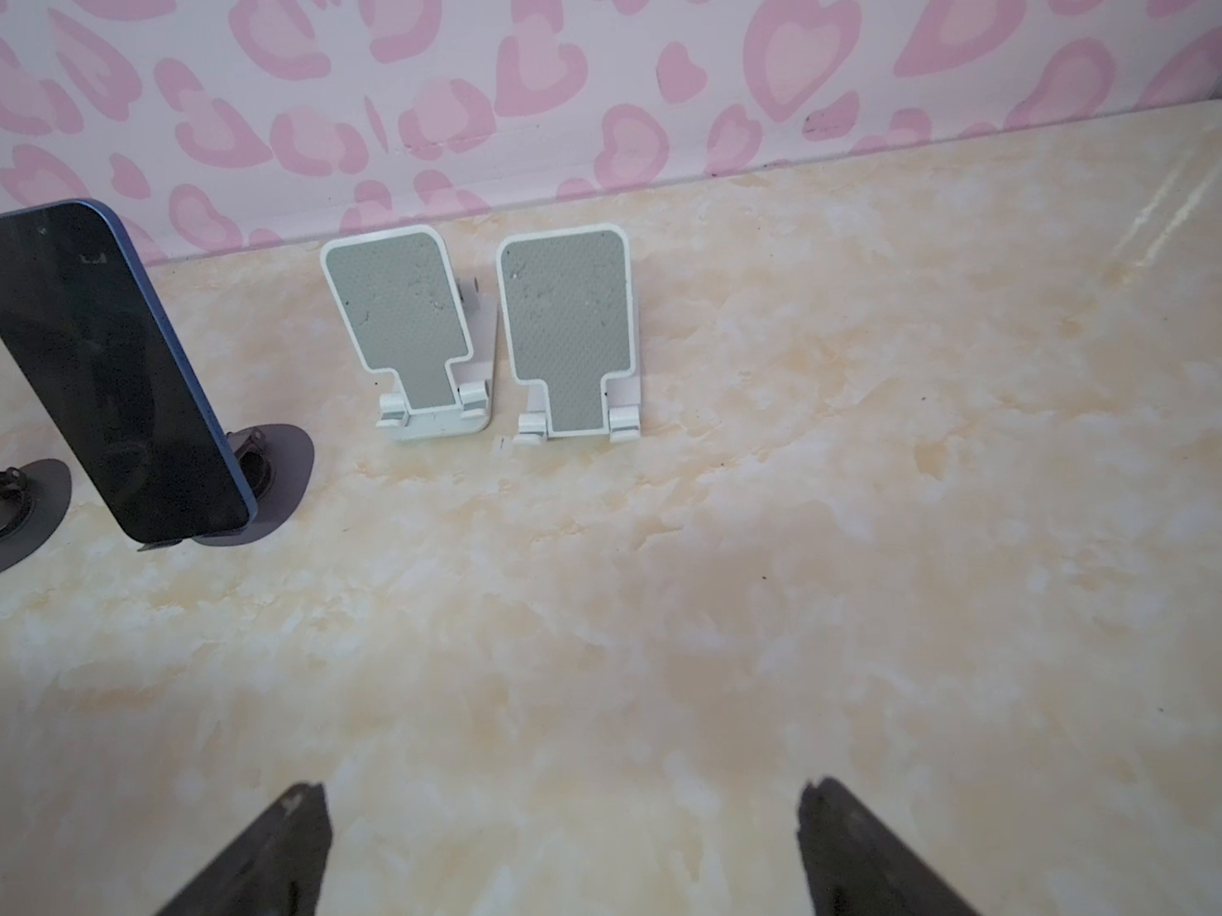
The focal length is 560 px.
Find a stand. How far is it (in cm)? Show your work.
Pixel: (14, 517)
Endpoints: (1, 471), (16, 563)
Size in pixels = √((16 - 1)² + (563 - 471)²) = 93 px
Physical size ≈ 6.2 cm
Distance = focal length × physical size / size in pixels = 560 × 6.2 / 93 = 37.3 cm
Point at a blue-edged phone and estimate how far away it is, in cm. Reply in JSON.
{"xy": [53, 272], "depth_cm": 22.8}
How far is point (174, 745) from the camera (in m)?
0.270
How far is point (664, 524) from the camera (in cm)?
28.0
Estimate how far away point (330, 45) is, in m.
0.385
